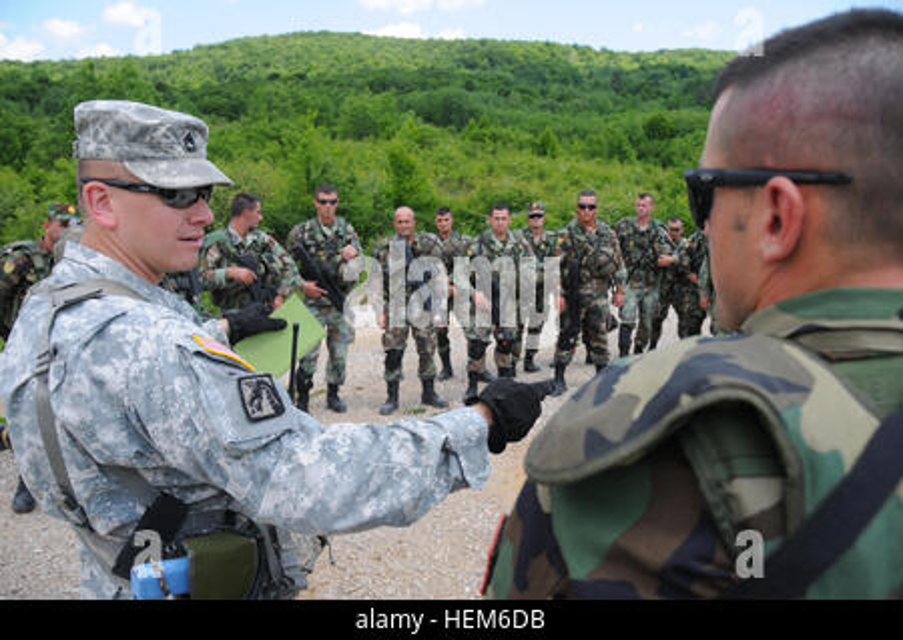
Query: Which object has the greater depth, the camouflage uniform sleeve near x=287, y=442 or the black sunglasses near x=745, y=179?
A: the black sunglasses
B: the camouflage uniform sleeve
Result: B
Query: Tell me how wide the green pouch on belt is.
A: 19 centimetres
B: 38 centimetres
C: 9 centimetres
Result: C
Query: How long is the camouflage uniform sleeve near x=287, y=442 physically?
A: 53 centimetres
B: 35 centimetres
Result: A
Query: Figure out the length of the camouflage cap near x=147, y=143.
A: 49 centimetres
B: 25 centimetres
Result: B
